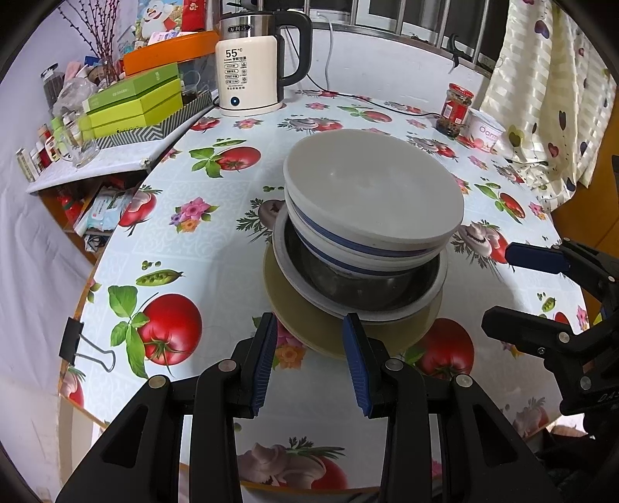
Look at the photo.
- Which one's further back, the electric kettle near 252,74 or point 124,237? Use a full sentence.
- Checking the electric kettle near 252,74 against point 124,237, the farther from the camera turns out to be the electric kettle near 252,74.
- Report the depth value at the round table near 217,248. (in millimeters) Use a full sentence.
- In camera coordinates, the round table near 217,248 has a depth of 224 mm.
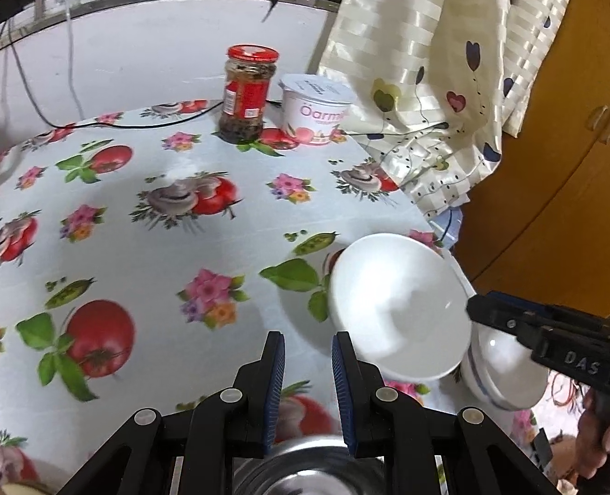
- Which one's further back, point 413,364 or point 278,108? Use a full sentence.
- Checking point 413,364 against point 278,108, the farther from the camera turns out to be point 278,108.
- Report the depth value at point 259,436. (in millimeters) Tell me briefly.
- In camera coordinates, point 259,436 has a depth of 64 mm.
